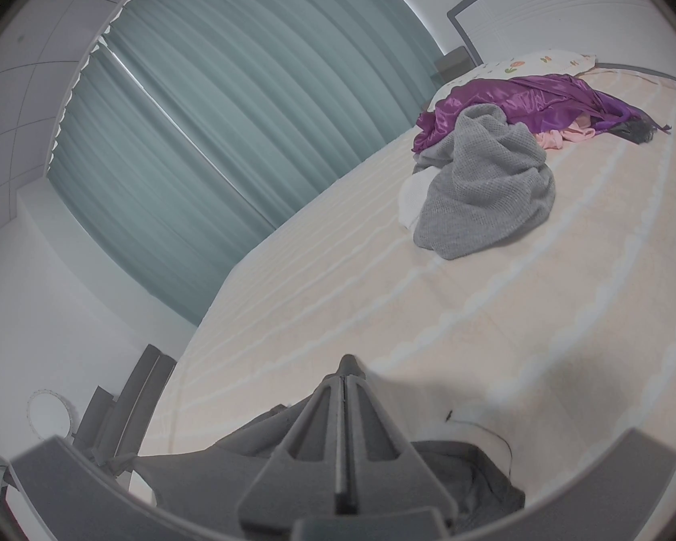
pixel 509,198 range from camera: 16.3 cm
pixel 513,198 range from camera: 15.8 cm
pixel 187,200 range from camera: 136.6 cm
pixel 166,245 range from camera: 156.3 cm
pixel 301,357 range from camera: 26.8 cm
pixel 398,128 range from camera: 121.1 cm
